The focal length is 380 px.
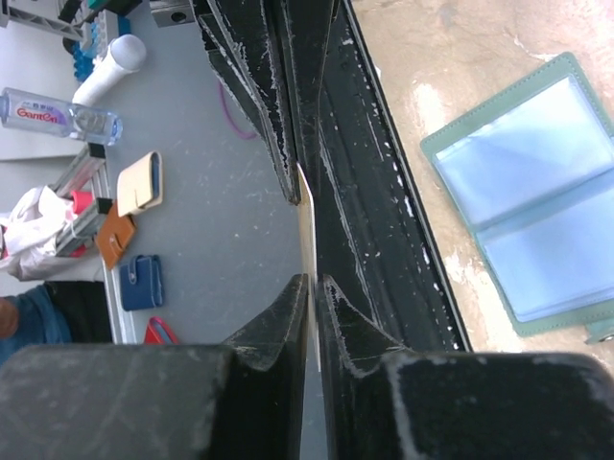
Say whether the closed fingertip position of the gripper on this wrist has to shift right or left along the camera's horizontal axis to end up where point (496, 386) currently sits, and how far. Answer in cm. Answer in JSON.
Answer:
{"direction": "right", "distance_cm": 1.7}

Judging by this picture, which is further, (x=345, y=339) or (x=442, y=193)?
(x=442, y=193)

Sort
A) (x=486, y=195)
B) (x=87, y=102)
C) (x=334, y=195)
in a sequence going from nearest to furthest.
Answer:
(x=486, y=195) < (x=334, y=195) < (x=87, y=102)

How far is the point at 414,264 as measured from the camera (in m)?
0.310

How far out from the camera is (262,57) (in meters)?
0.119

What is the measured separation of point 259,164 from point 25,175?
5.406 feet

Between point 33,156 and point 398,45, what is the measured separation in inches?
70.23

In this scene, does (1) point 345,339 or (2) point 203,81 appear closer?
(1) point 345,339

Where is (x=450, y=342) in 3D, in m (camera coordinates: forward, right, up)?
(0.291, 0.105, -0.083)

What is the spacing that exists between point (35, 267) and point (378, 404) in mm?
961

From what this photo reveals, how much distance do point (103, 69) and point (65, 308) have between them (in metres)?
0.640

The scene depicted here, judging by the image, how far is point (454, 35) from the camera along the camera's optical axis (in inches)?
11.41

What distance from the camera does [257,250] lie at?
0.422 m

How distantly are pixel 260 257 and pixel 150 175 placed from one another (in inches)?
9.17

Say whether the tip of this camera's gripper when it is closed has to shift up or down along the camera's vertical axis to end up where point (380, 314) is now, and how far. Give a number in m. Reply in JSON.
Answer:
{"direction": "down", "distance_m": 0.051}

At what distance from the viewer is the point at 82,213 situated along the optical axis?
0.672 m

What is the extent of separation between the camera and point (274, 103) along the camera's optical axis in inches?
5.00

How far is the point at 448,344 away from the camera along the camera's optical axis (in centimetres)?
29.1

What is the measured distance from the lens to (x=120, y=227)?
60.3cm

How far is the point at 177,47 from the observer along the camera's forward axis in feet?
1.719

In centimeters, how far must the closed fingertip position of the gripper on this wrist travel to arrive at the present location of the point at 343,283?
20.2

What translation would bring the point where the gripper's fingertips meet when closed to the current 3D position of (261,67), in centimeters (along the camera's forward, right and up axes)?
(-2.9, -1.6, 7.2)

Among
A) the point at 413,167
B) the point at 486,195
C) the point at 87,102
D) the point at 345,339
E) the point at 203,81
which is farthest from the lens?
the point at 87,102

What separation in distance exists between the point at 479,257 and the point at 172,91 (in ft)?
1.529

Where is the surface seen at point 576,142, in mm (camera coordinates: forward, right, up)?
(239, 167, 60)

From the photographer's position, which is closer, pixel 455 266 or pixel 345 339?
pixel 345 339

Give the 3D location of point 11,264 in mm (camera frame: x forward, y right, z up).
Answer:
(776, -632, -59)
